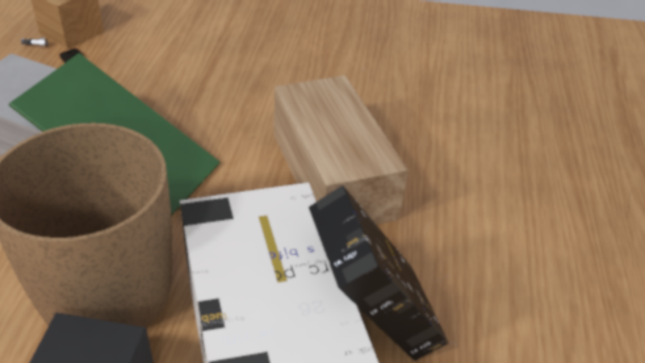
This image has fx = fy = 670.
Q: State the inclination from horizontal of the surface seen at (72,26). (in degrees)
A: 90 degrees.
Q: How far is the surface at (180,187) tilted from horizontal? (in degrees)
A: 25 degrees.
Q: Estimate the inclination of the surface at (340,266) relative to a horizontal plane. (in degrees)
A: 34 degrees.
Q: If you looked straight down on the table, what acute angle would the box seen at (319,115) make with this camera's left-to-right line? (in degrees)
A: 70 degrees.
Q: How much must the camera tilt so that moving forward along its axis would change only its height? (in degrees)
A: 49 degrees.
